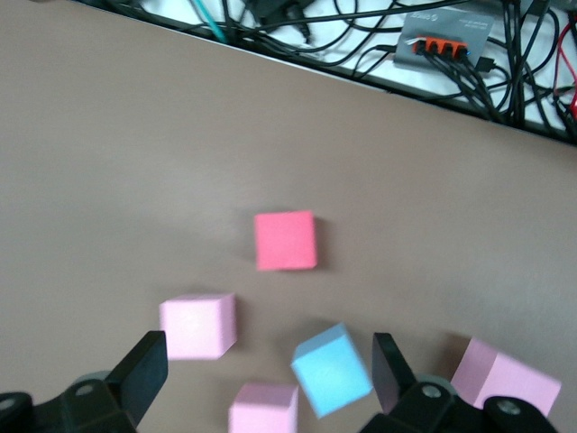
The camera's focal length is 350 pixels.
Q1. To withdraw sideways from the blue block near 332,370, should the gripper move to the left or to the right?
A1. Left.

Q2. In this image, which way should the gripper move vertically to get farther from the blue block near 332,370? Answer up or down.
A2. Up.

Q3. Toward the blue block near 332,370 in the image: is the red block near 286,239 moved up or down?
A3. Down.

